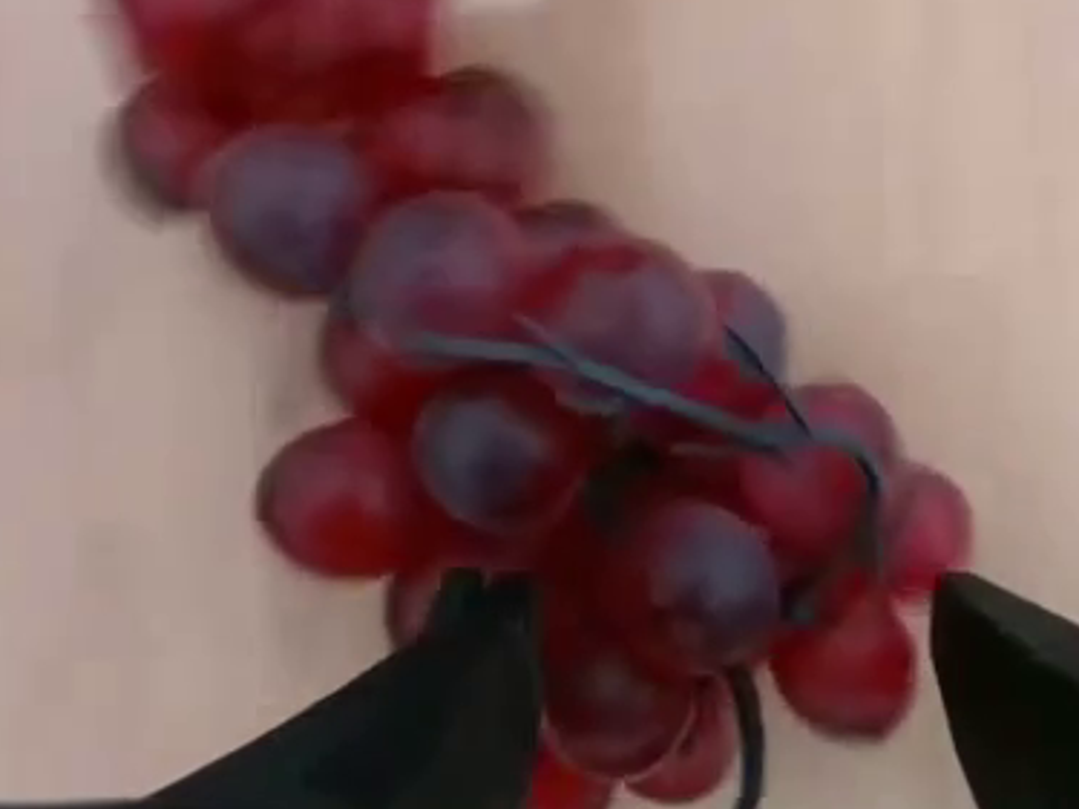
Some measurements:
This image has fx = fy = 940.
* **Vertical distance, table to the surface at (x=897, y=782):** 0cm
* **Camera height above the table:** 13cm
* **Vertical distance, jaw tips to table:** 2cm
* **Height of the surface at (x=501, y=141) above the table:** 2cm
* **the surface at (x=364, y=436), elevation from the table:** 3cm
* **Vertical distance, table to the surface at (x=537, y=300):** 4cm
